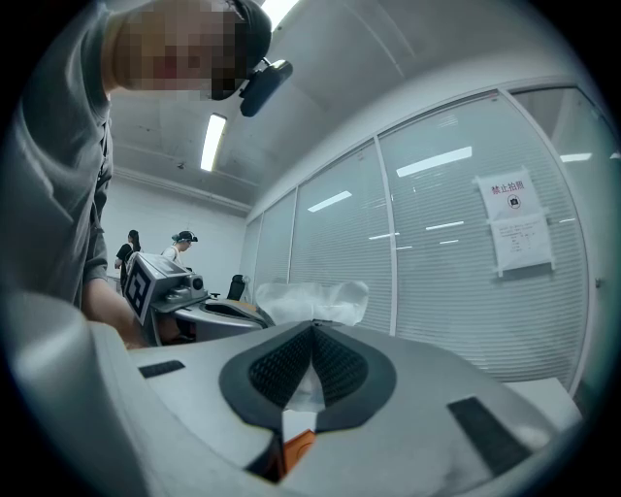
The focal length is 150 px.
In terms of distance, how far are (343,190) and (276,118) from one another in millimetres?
1869

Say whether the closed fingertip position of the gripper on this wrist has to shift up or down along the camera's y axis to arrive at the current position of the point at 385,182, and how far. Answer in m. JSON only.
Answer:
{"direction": "up", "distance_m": 0.499}

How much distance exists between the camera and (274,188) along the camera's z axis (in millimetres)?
2454

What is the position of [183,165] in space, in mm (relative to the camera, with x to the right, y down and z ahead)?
(-2243, -1429, 1910)

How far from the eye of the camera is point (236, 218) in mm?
3458

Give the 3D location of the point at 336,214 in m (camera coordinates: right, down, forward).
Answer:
(0.217, -0.277, 1.230)

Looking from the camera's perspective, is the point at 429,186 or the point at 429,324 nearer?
the point at 429,324

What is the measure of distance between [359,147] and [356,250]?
37.10 inches

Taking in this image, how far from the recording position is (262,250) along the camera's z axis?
7.627 ft

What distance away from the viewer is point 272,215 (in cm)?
230.7

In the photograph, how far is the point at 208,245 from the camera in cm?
296.1

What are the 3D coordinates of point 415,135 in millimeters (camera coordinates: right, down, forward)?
(742, -786, 756)

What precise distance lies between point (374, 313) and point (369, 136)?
4.565 ft

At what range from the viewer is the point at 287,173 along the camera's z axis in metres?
2.145

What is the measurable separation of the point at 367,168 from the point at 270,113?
6.419 ft

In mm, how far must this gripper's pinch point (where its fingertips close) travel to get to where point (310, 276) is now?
1235

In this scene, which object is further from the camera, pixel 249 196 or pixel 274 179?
pixel 249 196

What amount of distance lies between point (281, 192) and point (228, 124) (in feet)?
5.332

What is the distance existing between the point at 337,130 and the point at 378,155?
80.5cm

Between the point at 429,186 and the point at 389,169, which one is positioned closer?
the point at 429,186

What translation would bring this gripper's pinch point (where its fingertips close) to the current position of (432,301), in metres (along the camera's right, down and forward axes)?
(0.619, 0.225, 0.483)

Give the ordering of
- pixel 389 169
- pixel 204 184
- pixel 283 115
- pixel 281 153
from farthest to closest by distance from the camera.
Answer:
1. pixel 204 184
2. pixel 281 153
3. pixel 283 115
4. pixel 389 169

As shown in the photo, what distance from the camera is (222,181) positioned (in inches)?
117.60

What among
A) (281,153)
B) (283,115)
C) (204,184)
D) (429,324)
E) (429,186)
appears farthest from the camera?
(204,184)

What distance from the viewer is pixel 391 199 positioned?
0.862m

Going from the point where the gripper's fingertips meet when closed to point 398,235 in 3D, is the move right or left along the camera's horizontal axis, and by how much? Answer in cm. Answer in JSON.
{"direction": "right", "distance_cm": 52.8}

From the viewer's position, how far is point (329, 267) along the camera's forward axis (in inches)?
46.16
